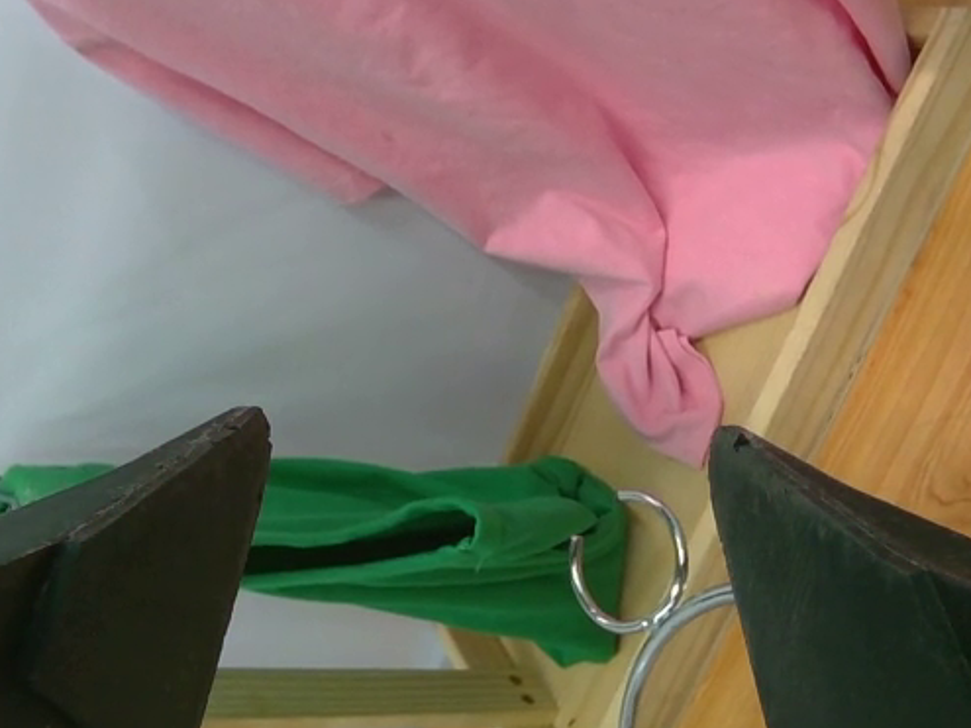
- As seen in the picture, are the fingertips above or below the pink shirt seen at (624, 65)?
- The fingertips appear below the pink shirt seen at (624, 65) in the picture.
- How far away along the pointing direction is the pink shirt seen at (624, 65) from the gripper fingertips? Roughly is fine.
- 0.33m more.
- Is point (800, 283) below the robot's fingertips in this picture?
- No.
